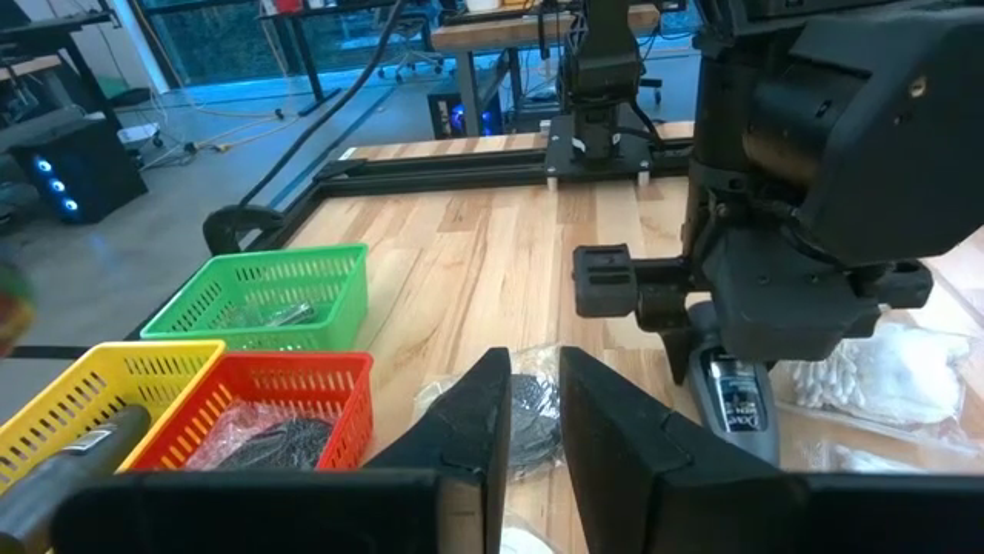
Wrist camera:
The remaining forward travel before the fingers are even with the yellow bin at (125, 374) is 8.8 in.
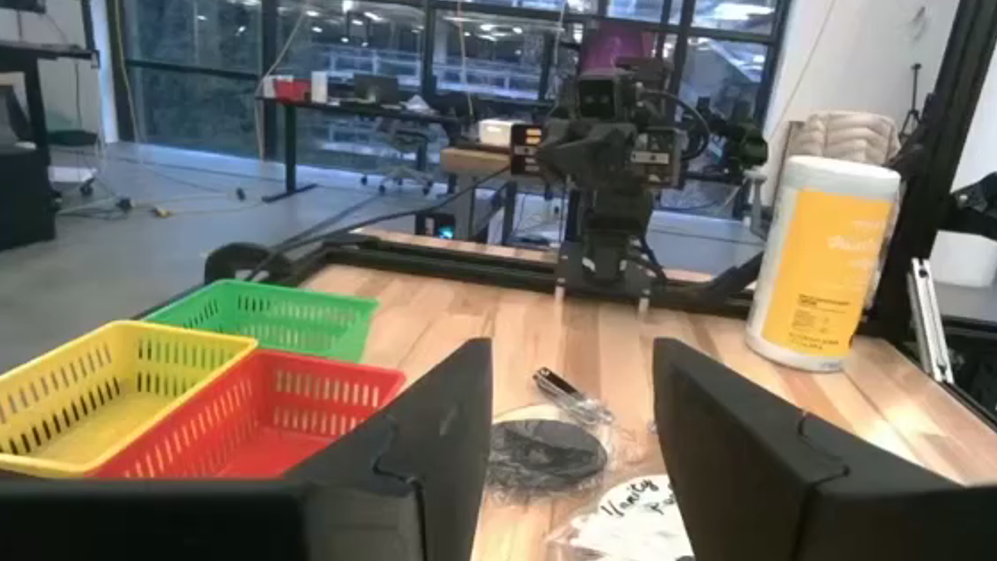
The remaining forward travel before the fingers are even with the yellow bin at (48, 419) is 8.1 in.
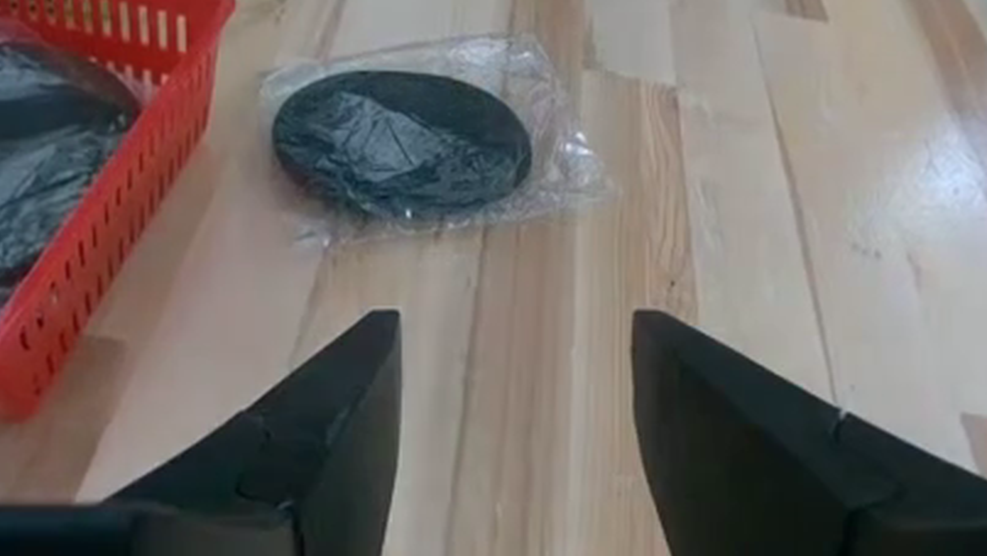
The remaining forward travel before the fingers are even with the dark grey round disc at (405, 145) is 7.5 in.
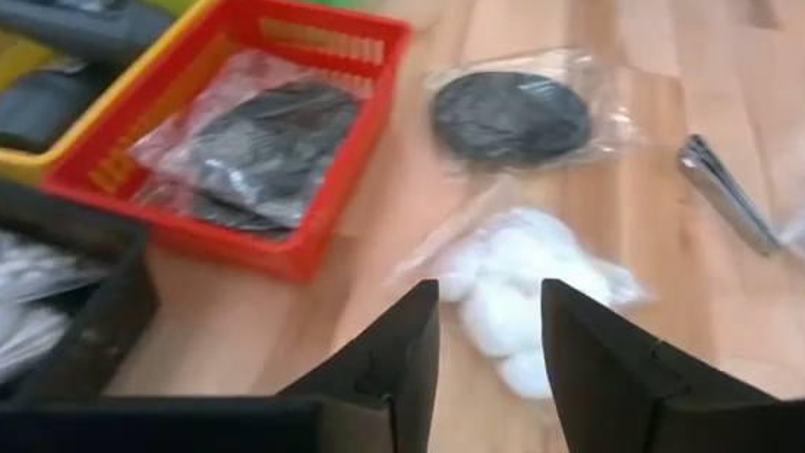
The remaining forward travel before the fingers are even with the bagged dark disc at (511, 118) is 7.8 in.
